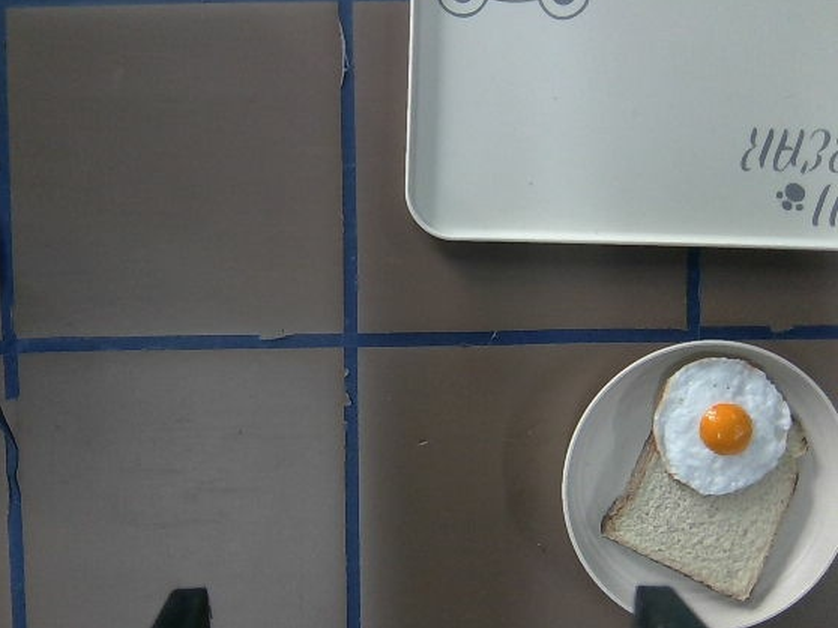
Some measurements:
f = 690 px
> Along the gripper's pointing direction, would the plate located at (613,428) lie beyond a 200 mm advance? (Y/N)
Y
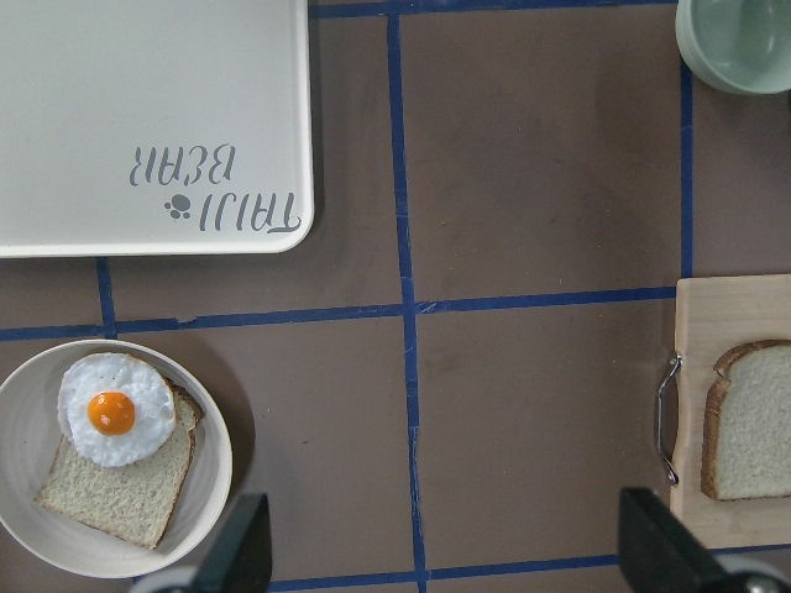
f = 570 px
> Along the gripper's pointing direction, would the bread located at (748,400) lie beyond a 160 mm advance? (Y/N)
Y
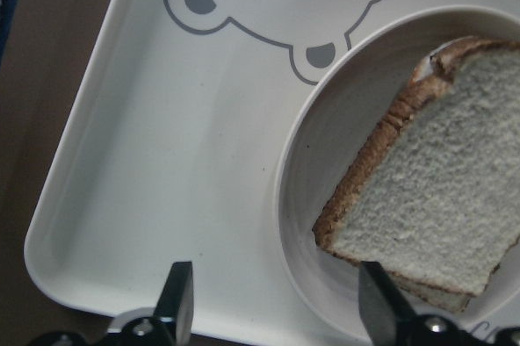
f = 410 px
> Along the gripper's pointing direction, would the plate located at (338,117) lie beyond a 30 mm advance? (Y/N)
Y
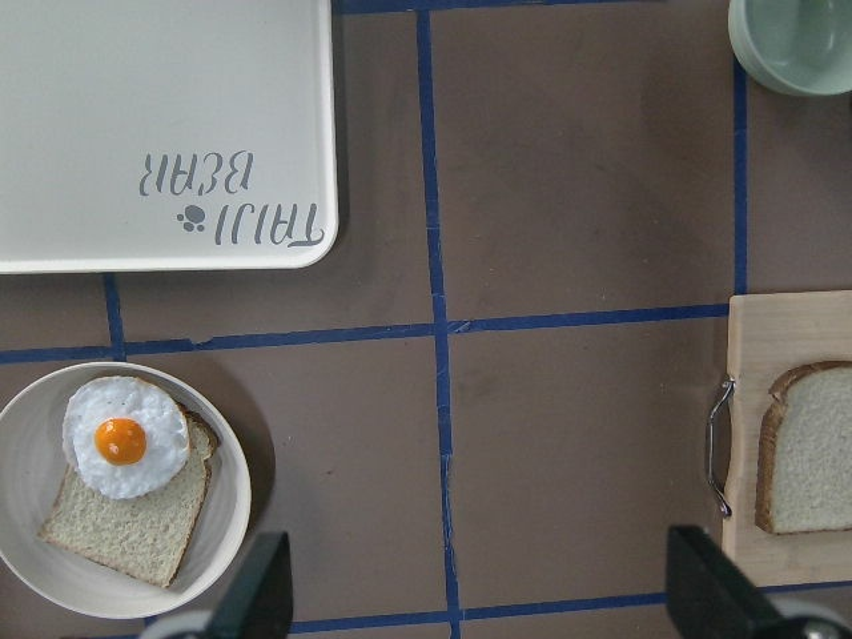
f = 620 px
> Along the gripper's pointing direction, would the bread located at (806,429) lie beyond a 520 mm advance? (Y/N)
N
